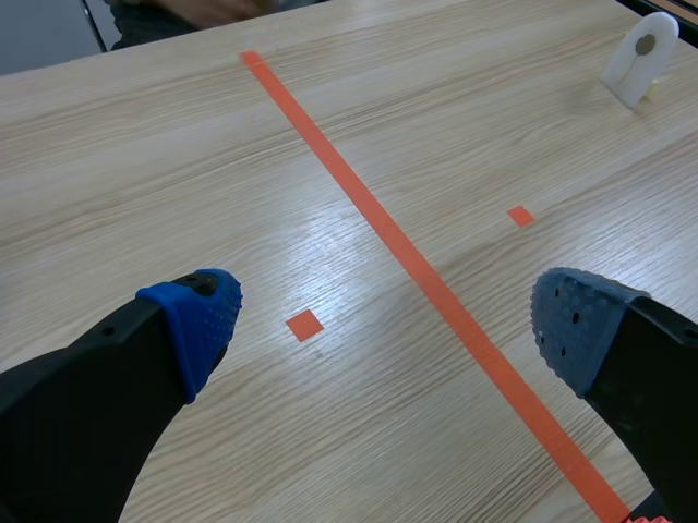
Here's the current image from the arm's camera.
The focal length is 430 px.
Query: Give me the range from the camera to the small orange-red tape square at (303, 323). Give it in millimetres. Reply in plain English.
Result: From where the picture was taken, the small orange-red tape square at (303, 323) is about 308 mm away.
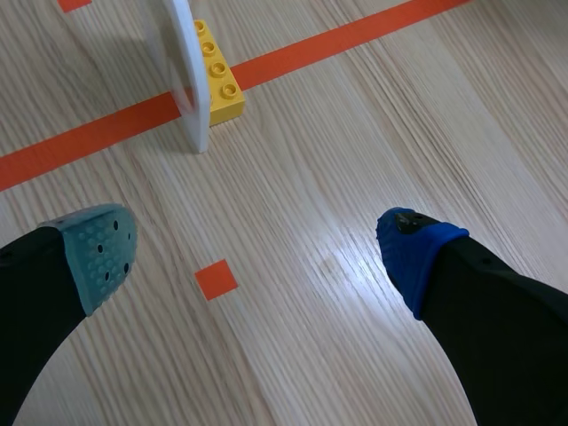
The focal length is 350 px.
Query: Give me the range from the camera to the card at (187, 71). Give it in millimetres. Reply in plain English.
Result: From where the picture was taken, the card at (187, 71) is about 161 mm away.
